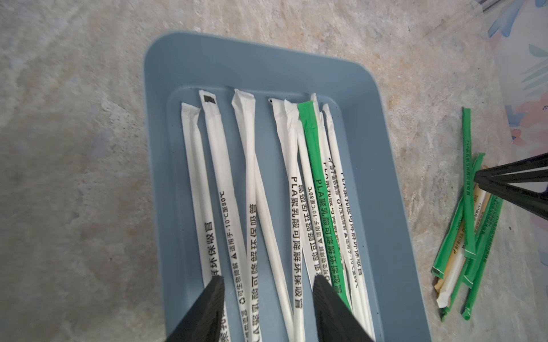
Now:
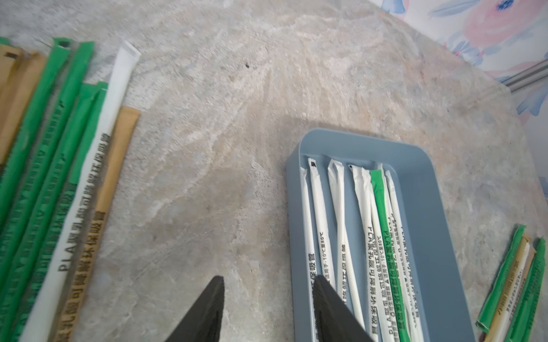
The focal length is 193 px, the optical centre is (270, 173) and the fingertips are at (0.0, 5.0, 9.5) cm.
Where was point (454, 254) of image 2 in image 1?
[403, 197]
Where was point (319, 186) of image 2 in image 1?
[219, 130]
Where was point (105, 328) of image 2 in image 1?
out of view
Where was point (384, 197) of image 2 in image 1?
[318, 137]
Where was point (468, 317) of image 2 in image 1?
[414, 265]
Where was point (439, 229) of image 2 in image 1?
[385, 170]
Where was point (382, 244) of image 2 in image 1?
[314, 197]
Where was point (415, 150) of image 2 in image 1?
[355, 71]
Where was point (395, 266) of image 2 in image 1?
[332, 220]
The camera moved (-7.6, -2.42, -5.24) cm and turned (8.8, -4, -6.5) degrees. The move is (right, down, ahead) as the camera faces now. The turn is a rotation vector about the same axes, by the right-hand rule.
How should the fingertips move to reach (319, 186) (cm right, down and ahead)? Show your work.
Same point in image 1: (219, 130)
Lens distortion: small
With the camera's turn undone = (219, 130) rotated by (-8.8, 4, 6.5) degrees = (238, 156)
Shift in x = 238 - 319 = -81 px
Pixels from centre = 238 - 270 = -32 px
Depth = (focal length * move right - pixels from centre * move ahead) / shift = (193 * (-7.6) - (-32) * (-5.24)) / (-81) = (-1466.8 - 167.68) / (-81) = -1634.48 / (-81) = 20.2 cm
Right of the camera = (x - centre x) * depth / focal length = (319 - 270) * 20.2 / 193 = 5.1 cm
Down from the camera = (y - centre y) * depth / focal length = (186 - 173) * 20.2 / 193 = 1.4 cm
Offset = (right, down, depth) - fingertips = (5.1, 1.4, 20.2) - (0.0, 5.0, 9.5) = (5.1, -3.6, 10.7) cm
Would the fingertips close on that exact spot? no
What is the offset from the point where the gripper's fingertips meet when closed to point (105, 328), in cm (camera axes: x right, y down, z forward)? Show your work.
Same point in image 1: out of view, so can't triangulate
Depth ≈ 12.4 cm
Right of the camera ≈ -10.7 cm
Down from the camera ≈ 9.4 cm
Offset = (right, down, depth) - fingertips = (-10.7, 9.4, 12.4) - (0.0, 5.0, 9.5) = (-10.7, 4.4, 2.9) cm
Would the fingertips close on that exact spot? no
